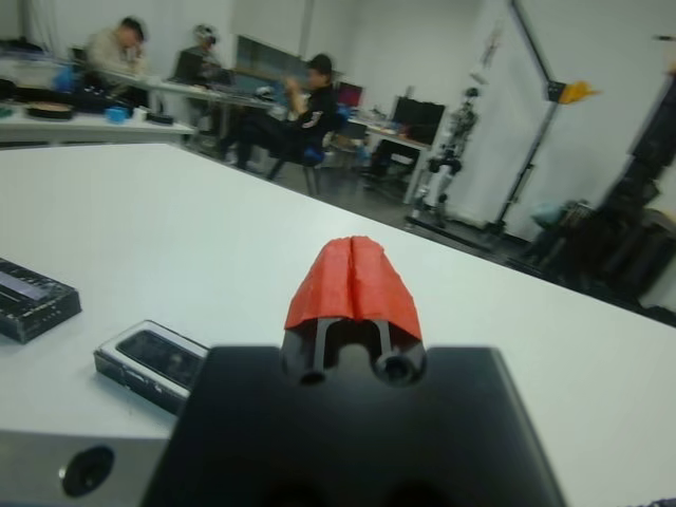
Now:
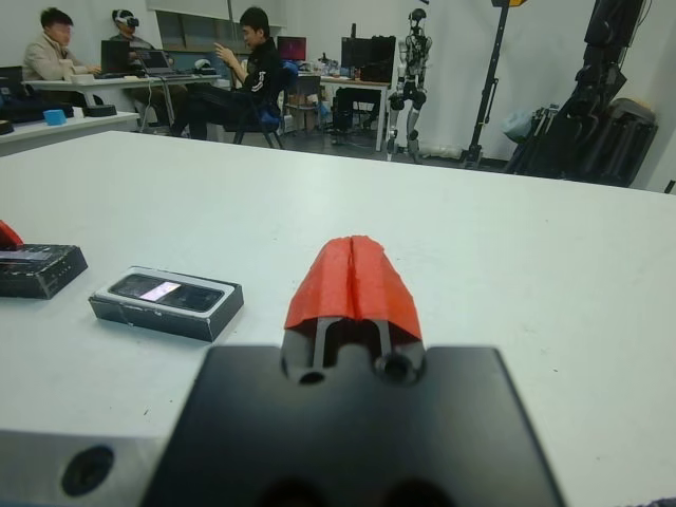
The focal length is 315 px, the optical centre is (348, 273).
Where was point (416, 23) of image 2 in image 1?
[467, 100]
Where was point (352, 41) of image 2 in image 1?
[404, 101]
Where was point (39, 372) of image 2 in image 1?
[24, 425]
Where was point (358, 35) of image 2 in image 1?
[411, 97]
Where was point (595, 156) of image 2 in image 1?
[617, 259]
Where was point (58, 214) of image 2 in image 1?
[90, 230]
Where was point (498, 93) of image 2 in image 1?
[532, 178]
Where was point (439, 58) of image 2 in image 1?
[483, 135]
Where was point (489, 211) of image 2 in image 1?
[510, 321]
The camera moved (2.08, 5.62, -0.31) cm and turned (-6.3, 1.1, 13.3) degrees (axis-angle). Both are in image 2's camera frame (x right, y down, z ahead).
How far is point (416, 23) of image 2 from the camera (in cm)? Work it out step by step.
Match in image 1: (467, 100)
Lens distortion: small
Without the rotation = (467, 100) rotated by (6.3, -1.1, -13.3) degrees = (419, 29)
Shift in y = 29 − 23 = 6 px, too small to triangulate
Estimated depth ≈ 252.8 cm
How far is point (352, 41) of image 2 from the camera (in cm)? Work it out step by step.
Match in image 1: (404, 101)
Lens distortion: small
Without the rotation = (404, 101) rotated by (6.3, -1.1, -13.3) degrees = (354, 45)
Shift in y = 45 − 41 = 4 px, too small to triangulate
Estimated depth ≈ 330.1 cm
